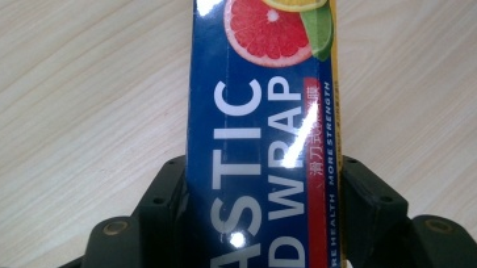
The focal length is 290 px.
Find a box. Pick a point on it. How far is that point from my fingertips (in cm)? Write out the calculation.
Where the fingertips would meet: at (257, 176), depth ≈ 11.4 cm
Box: at (264, 266), depth ≈ 7.7 cm
Ahead = object depth − fingertip depth = 7.7 − 11.4 = -3.7 cm
Right of the fingertips ≈ -0.1 cm
Down from the fingertips ≈ 2.2 cm
Total distance = √(ahead² + right² + down²) = √((-3.7)² + (-0.1)² + 2.2²) = 4.3 cm
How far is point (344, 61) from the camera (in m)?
0.223
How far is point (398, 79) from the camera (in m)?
0.227
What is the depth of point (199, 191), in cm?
8.3
